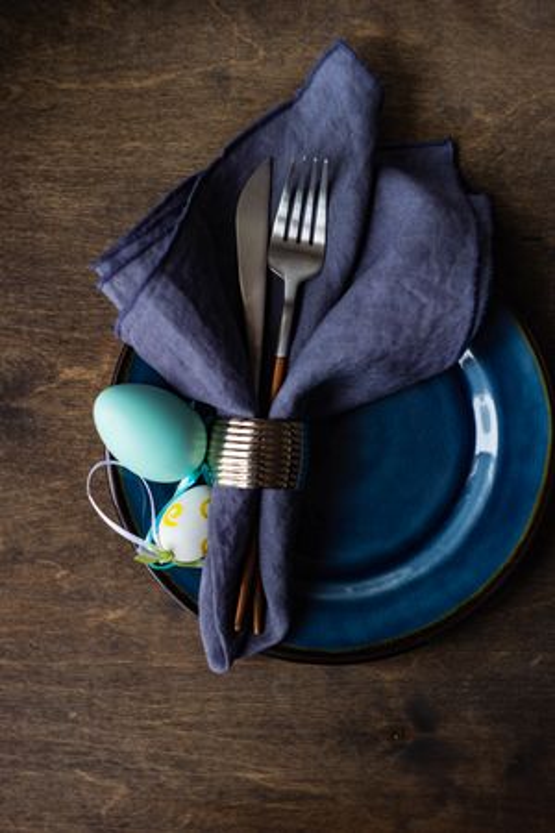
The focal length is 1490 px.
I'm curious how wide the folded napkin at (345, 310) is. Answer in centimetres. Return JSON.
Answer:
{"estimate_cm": 15.6}
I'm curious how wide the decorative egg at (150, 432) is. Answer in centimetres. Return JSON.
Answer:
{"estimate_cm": 3.8}
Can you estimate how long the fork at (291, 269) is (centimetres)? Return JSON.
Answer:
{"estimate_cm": 21.5}
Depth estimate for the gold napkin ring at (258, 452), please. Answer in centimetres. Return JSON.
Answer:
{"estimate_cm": 65.2}
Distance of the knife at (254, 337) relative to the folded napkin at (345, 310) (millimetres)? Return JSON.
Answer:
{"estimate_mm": 44}
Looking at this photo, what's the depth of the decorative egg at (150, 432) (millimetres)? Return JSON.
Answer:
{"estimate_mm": 641}
